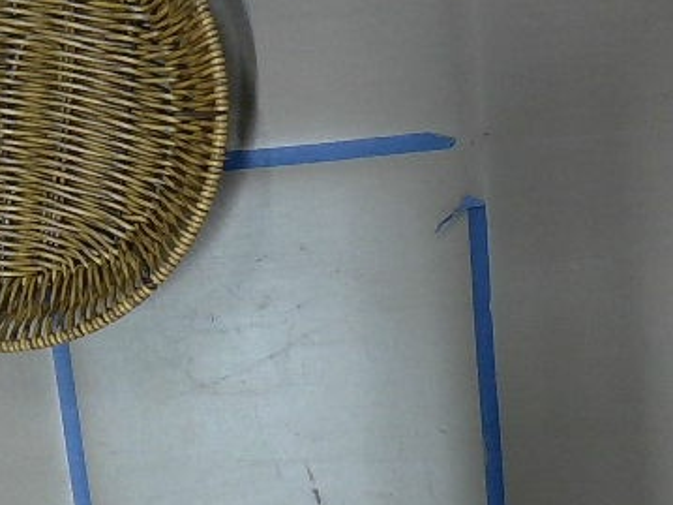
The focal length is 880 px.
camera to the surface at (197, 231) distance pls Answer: 444 millimetres
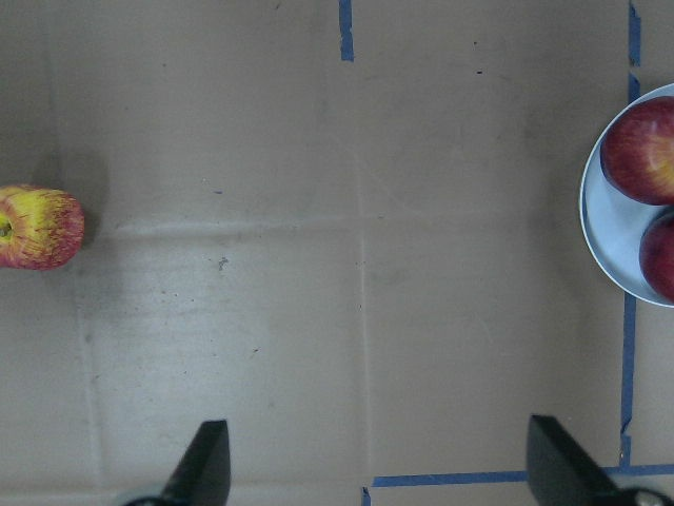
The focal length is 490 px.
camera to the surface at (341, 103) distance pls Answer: 404 millimetres
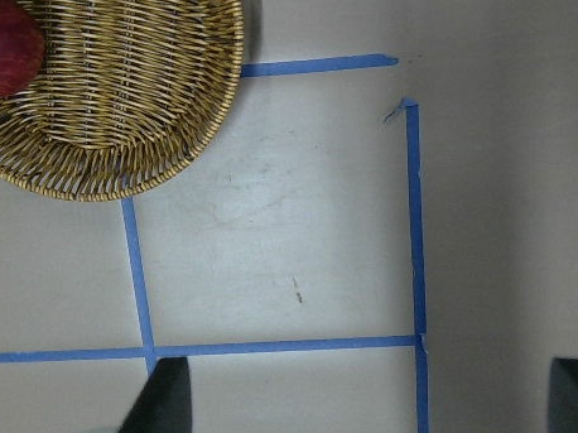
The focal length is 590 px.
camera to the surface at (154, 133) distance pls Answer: 470 millimetres
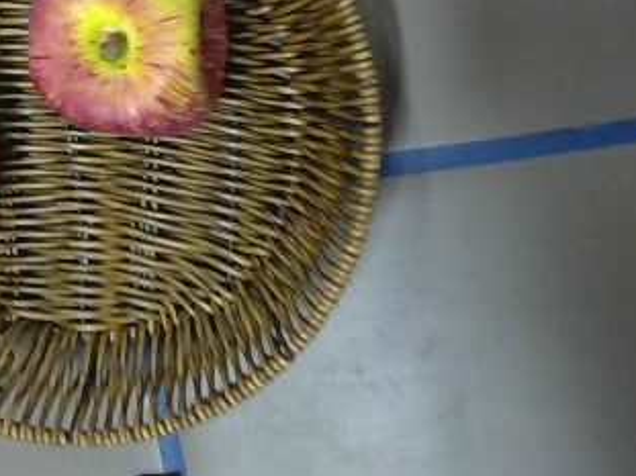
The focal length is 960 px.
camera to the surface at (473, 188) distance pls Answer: 385 millimetres
